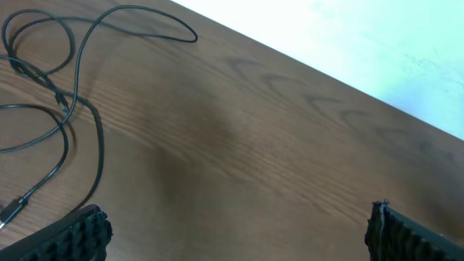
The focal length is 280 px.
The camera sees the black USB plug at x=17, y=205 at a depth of 35.3cm.
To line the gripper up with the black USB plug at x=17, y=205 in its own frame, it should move 29.0cm left and 17.5cm down.
